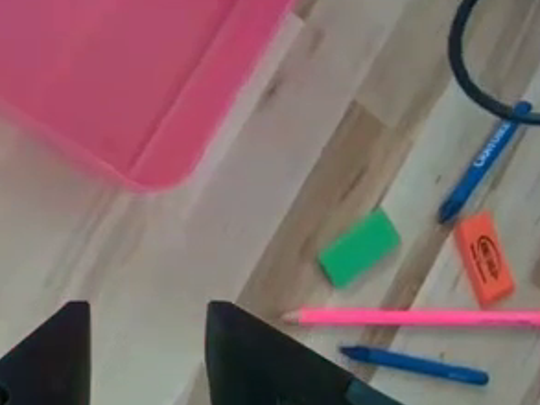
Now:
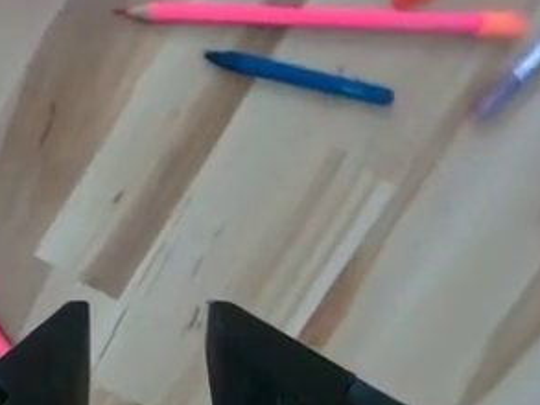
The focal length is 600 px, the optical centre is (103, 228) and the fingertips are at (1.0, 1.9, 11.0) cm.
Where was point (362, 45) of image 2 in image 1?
[458, 337]
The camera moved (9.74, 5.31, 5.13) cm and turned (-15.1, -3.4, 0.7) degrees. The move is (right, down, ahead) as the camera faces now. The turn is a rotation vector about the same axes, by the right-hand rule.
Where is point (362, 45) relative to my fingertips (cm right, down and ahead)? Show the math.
In image 1: (458, 337)
Lens distortion: small
Corrected for the turn = (458, 337) rotated by (15.1, 3.4, -0.7) degrees = (504, 174)
Parallax in x = 504 - 362 = 142 px
Pixels from centre = 504 - 103 = 401 px
Depth = (focal length · move right - pixels from centre · move ahead) / parallax = (600 · 9.74 - 401 · 5.13) / 142 = (5844 - 2057.13) / 142 = 3786.87 / 142 = 26.7 cm
Right of the camera = (x - centre x) · depth / focal length = (362 - 103) · 26.7 / 600 = 11.5 cm
Down from the camera = (y - centre y) · depth / focal length = (45 - 228) · 26.7 / 600 = -8.1 cm
Offset = (right, down, depth) - fingertips = (11.5, -8.1, 26.7) - (1.0, 1.9, 11.0) = (10.5, -10.0, 15.7) cm
Between the fingers? no
